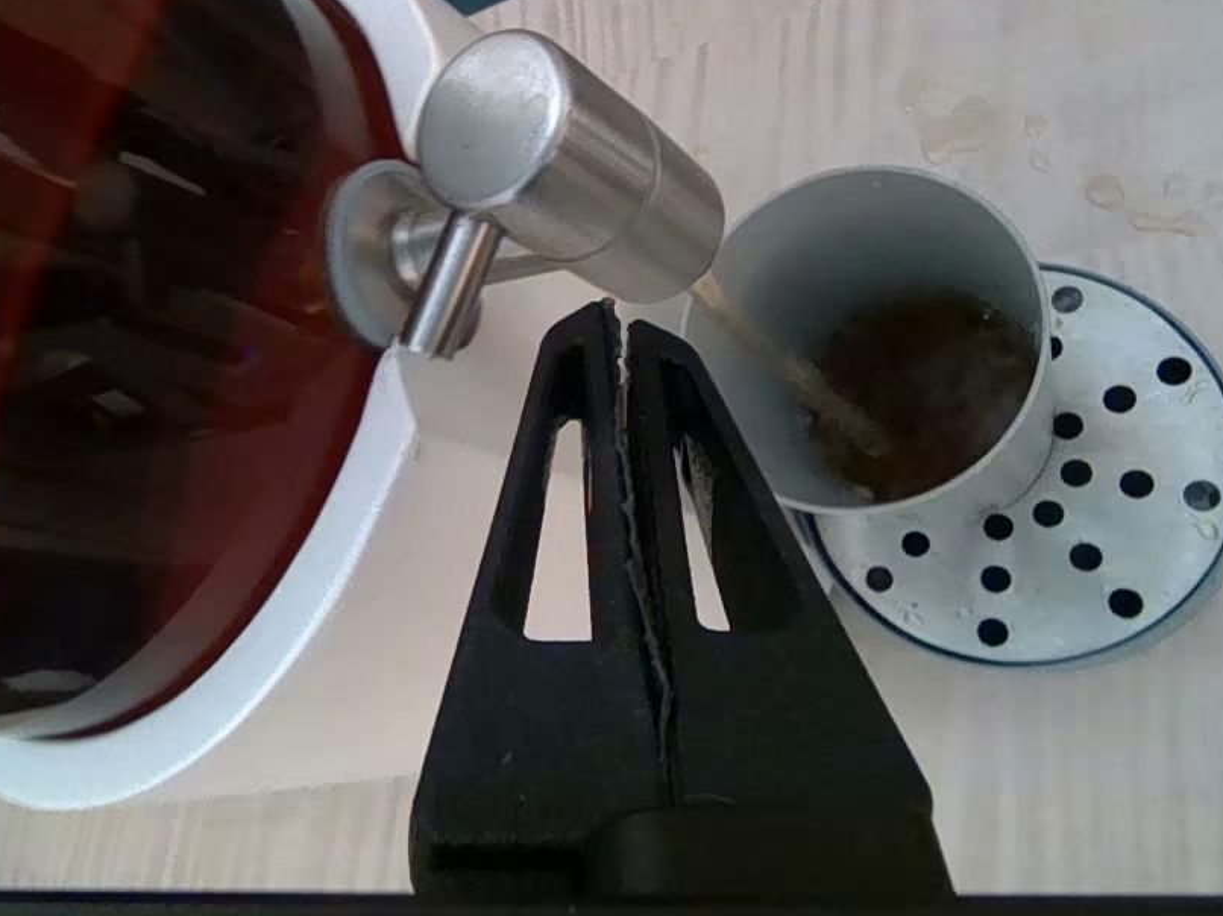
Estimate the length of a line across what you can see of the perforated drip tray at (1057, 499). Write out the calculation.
True size ≈ 11.3 cm
Endpoints: (918, 640), (1204, 351)
Size in pixels = √((1204 - 918)² + (640 - 351)²) = 407 px
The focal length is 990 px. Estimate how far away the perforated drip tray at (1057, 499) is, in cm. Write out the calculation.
Depth = focal length · true size / size in pixels = 990 · 11.3 / 407 = 27.5 cm
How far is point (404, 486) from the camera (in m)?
0.18
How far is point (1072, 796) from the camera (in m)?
0.30
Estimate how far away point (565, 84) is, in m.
0.14
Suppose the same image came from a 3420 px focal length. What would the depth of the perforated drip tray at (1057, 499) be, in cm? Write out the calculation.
Depth = focal length · true size / size in pixels = 3420 · 11.3 / 407 = 95.0 cm
